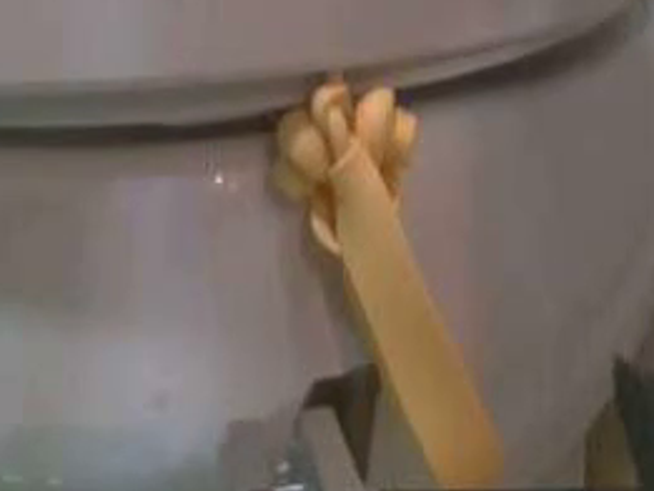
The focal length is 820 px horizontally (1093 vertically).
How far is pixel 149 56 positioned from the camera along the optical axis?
0.707ft

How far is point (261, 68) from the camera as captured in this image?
8.63 inches

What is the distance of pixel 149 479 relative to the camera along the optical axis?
25.5 centimetres

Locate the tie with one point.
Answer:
(372, 259)

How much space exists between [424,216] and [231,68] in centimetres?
6.8

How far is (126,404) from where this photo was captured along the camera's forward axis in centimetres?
25.1

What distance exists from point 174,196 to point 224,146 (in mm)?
18

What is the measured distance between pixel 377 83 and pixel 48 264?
3.95 inches

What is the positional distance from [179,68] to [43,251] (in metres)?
0.061

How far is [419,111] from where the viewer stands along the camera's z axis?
0.795ft

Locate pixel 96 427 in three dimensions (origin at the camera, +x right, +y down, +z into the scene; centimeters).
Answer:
(-6.5, 3.9, 25.3)

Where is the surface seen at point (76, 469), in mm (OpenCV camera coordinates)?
(-71, 48, 255)

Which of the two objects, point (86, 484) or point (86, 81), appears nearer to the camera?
point (86, 81)

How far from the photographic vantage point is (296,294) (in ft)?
0.791

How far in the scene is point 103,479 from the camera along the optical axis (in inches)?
10.06

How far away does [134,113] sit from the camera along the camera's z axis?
0.743 feet
